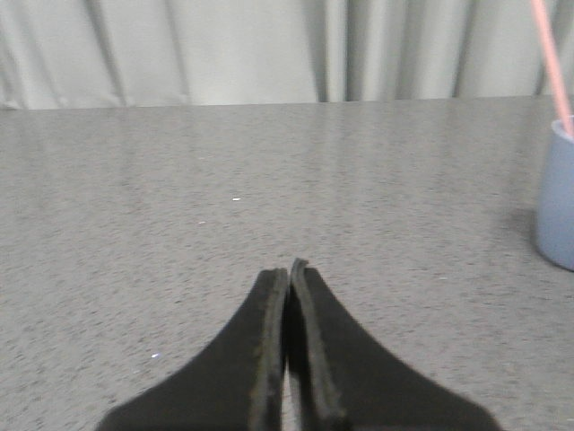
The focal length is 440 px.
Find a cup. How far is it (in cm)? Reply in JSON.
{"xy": [554, 217], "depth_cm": 33.5}
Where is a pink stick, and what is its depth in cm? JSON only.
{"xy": [551, 67], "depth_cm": 32.4}
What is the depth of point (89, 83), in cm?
63.4
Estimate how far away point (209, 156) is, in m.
0.519
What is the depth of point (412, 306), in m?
0.312
